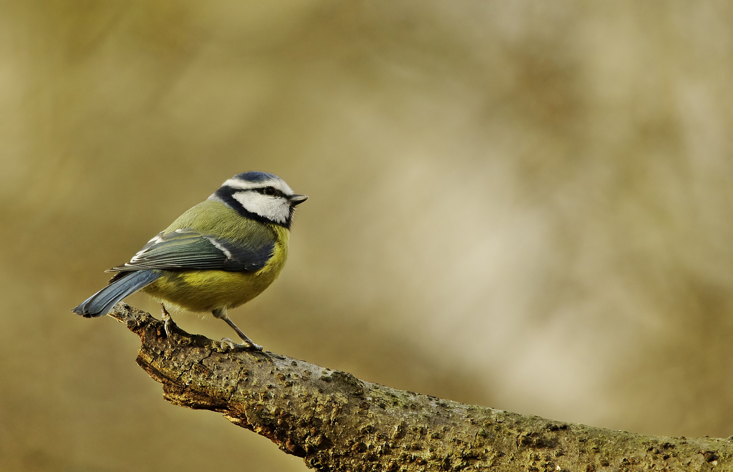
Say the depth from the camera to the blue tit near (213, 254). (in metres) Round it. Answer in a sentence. The depth of the blue tit near (213, 254) is 0.29 metres.
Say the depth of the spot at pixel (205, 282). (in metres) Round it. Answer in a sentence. The depth of the spot at pixel (205, 282) is 0.28 metres.
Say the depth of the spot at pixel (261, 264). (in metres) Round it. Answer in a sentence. The depth of the spot at pixel (261, 264) is 0.30 metres.
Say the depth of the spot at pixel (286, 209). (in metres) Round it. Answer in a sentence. The depth of the spot at pixel (286, 209) is 0.34 metres.
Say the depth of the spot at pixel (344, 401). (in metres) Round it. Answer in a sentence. The depth of the spot at pixel (344, 401) is 0.24 metres.
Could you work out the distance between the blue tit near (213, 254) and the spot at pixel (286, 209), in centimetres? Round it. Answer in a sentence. Between the blue tit near (213, 254) and the spot at pixel (286, 209), the distance is 6 centimetres.
